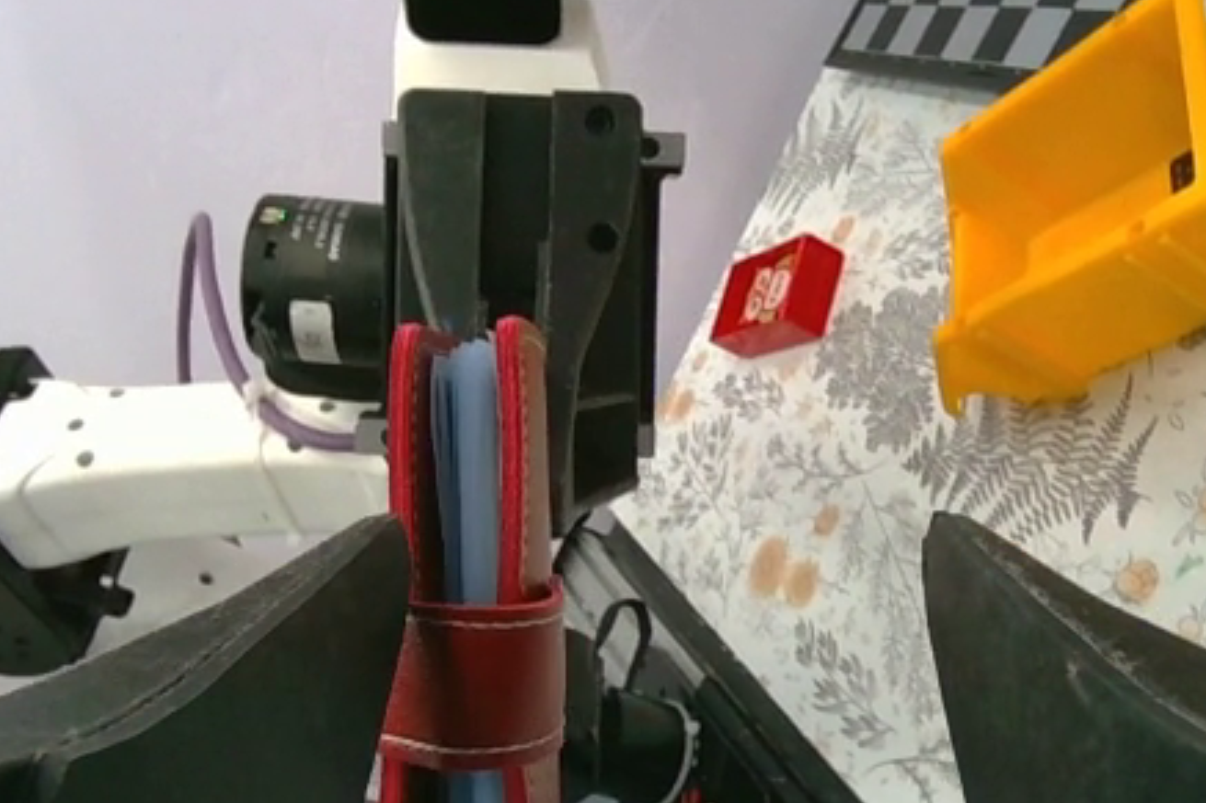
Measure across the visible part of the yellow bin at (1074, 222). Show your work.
Real size ≈ 13.3 cm
Opposite edges: (1009, 96), (1181, 336)
Size in the image = √((1181 − 1009)² + (336 − 96)²) = 295 px
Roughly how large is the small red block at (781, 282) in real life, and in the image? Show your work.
Real size ≈ 8.4 cm
Opposite edges: (760, 355), (795, 239)
Size in the image = √((795 − 760)² + (355 − 239)²) = 121 px
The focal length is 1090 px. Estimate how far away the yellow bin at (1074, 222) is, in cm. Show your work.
Distance = focal length × real size / size in the image = 1090 × 13.3 / 295 = 49.1 cm
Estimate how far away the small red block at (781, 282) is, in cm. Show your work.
Distance = focal length × real size / size in the image = 1090 × 8.4 / 121 = 75.7 cm
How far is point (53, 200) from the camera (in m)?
0.743
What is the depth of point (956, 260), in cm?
54.0
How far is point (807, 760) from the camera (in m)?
0.570
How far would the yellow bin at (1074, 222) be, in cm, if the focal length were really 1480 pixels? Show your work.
Distance = focal length × real size / size in the image = 1480 × 13.3 / 295 = 66.7 cm
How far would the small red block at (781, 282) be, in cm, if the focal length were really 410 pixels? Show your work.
Distance = focal length × real size / size in the image = 410 × 8.4 / 121 = 28.5 cm
